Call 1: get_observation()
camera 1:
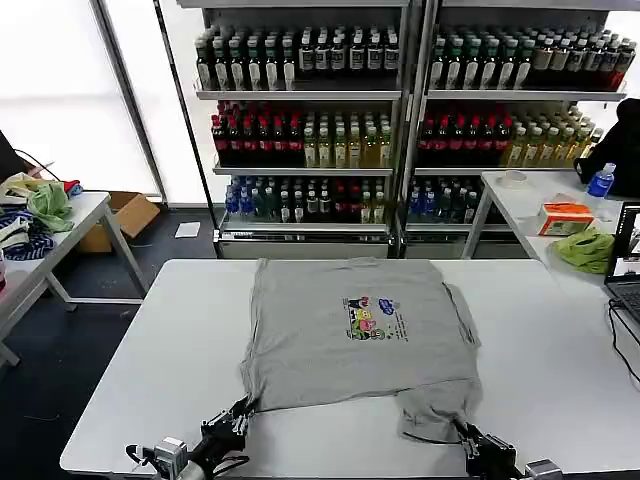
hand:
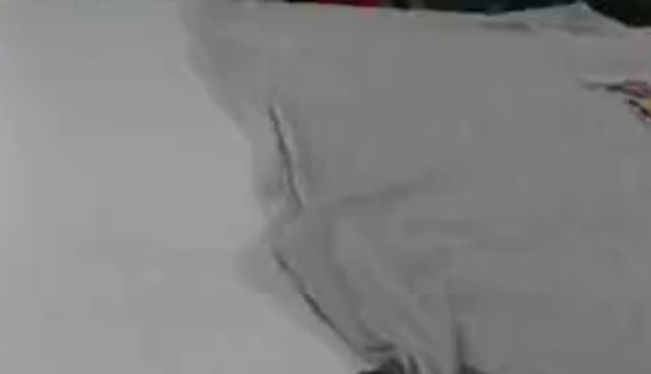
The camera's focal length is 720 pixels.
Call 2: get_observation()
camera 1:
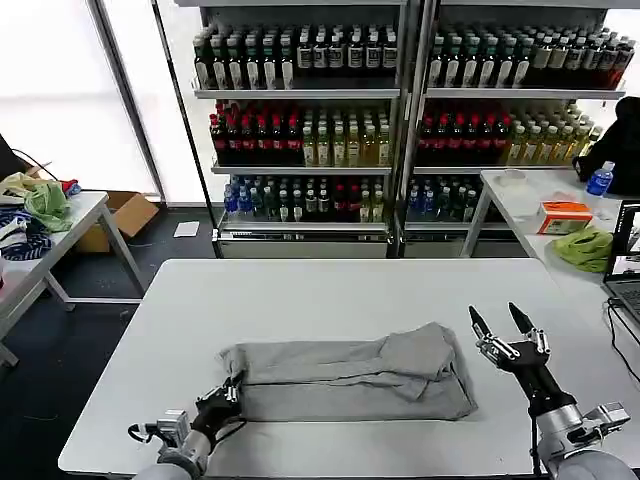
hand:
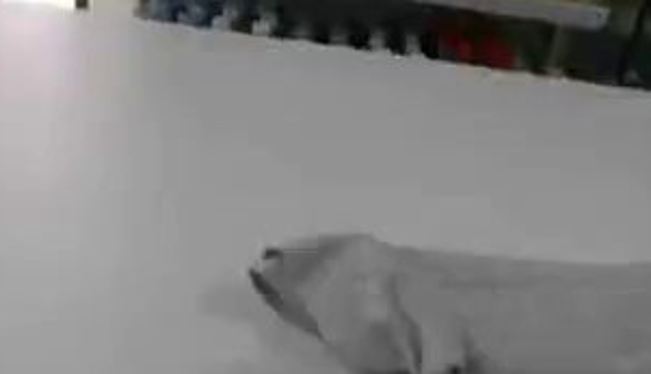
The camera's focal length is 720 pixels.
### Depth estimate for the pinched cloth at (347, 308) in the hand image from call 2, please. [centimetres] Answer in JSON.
{"value_cm": 24.1}

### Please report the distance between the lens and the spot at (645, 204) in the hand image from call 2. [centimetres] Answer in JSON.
{"value_cm": 39.0}

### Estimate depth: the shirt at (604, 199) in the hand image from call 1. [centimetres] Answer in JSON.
{"value_cm": 34.9}

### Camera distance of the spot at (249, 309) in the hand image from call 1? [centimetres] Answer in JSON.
{"value_cm": 26.1}

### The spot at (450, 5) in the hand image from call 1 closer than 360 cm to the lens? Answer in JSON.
{"value": true}

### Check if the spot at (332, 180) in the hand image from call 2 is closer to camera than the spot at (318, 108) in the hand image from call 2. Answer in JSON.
{"value": true}

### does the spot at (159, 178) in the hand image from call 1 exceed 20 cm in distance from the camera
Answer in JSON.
{"value": true}

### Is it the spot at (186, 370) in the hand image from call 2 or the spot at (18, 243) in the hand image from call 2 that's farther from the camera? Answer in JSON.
{"value": "spot at (18, 243) in the hand image from call 2"}

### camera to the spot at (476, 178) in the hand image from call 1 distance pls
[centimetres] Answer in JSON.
{"value_cm": 35.8}

